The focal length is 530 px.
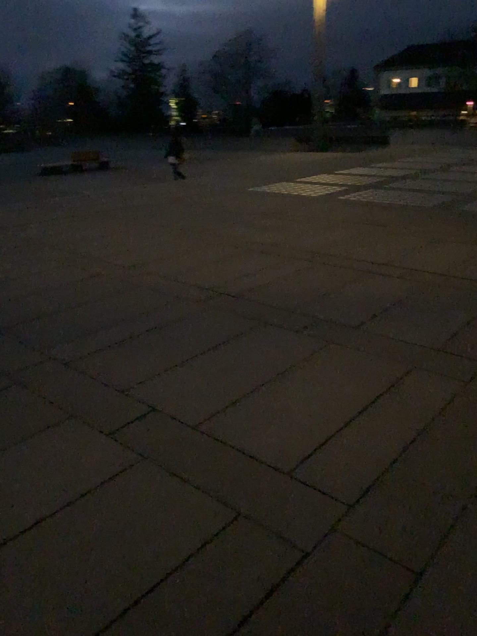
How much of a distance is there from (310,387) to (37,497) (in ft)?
6.41

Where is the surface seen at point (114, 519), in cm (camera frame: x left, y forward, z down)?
(61, 262, 103)

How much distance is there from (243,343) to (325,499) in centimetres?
203

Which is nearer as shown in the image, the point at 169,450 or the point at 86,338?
the point at 169,450

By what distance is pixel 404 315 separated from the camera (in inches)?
196

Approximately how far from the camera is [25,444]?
3229 millimetres

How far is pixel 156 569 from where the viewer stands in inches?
91.7

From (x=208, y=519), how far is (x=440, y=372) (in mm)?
2247

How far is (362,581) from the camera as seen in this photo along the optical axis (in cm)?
225

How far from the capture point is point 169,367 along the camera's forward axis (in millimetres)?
4188

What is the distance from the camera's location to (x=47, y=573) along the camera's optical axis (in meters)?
2.32

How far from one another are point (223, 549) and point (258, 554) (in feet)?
0.53

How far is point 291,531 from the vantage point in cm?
252

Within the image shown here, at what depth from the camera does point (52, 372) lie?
4.15 metres

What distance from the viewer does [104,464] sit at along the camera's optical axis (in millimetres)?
3041

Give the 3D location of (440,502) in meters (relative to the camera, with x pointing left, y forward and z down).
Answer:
(-1.03, 2.69, 0.97)

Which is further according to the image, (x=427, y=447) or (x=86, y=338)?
(x=86, y=338)

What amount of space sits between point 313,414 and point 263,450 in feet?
1.68

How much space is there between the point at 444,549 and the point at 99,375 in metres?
2.69

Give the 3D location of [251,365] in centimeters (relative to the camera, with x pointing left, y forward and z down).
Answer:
(-11, 420, 43)
